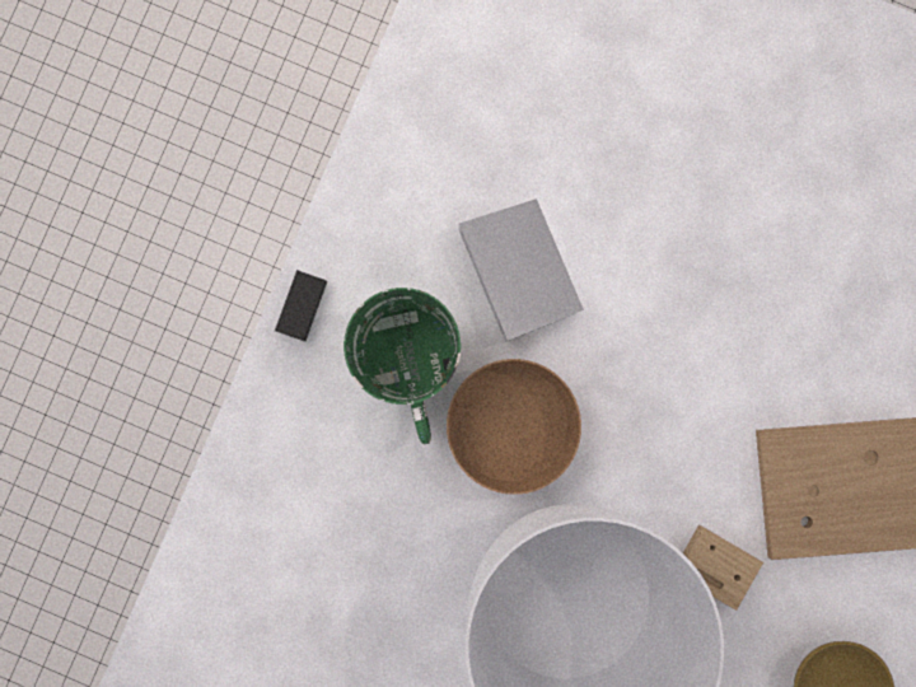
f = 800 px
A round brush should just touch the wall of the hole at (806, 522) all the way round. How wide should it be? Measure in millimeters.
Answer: 11 mm
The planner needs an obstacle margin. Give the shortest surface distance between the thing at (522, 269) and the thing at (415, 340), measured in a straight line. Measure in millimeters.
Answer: 43 mm
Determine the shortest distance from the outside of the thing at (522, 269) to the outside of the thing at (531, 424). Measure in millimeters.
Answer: 18 mm
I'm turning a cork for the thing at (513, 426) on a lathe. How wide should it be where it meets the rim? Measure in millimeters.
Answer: 115 mm
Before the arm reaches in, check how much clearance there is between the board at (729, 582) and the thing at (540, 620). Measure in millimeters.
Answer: 18 mm
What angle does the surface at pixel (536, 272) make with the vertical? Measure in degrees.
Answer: 67 degrees
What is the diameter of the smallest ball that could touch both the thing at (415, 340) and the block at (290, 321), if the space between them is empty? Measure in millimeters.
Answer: 52 mm
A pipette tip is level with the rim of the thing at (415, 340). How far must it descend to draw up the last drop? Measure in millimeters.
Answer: 88 mm
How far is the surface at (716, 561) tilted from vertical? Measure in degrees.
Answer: 90 degrees
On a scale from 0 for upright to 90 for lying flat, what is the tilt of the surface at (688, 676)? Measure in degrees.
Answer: 2 degrees
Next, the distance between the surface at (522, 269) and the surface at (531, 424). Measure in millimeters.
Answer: 144 mm
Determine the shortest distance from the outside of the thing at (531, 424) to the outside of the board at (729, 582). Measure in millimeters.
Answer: 142 mm
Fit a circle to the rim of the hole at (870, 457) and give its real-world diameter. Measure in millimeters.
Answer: 14 mm
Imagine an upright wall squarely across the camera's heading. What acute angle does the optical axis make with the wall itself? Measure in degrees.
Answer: 3 degrees
